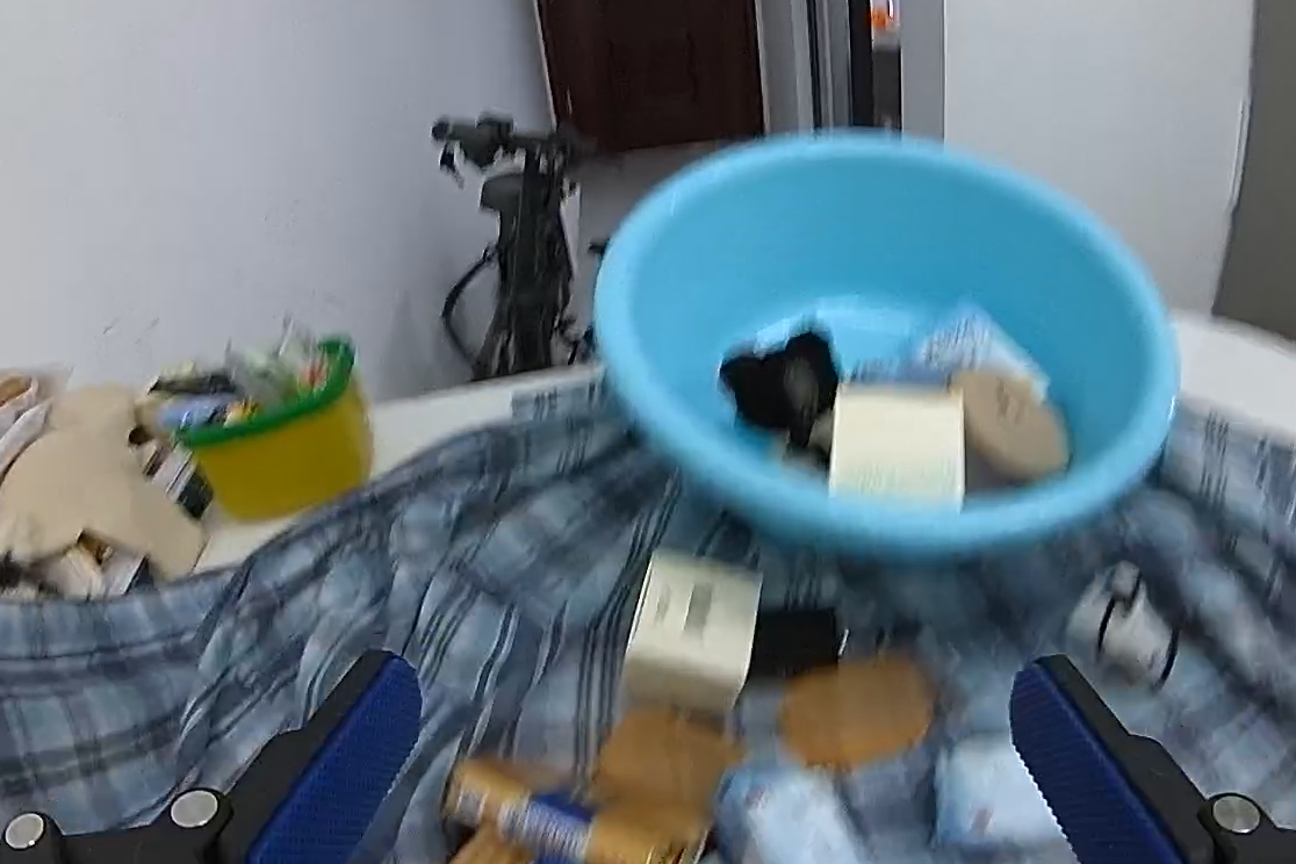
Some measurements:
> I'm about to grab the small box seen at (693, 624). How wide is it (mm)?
51 millimetres
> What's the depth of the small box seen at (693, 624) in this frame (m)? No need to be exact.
0.29 metres
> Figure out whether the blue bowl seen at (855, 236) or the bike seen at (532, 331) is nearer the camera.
The blue bowl
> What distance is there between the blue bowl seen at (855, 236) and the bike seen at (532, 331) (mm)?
782 millimetres
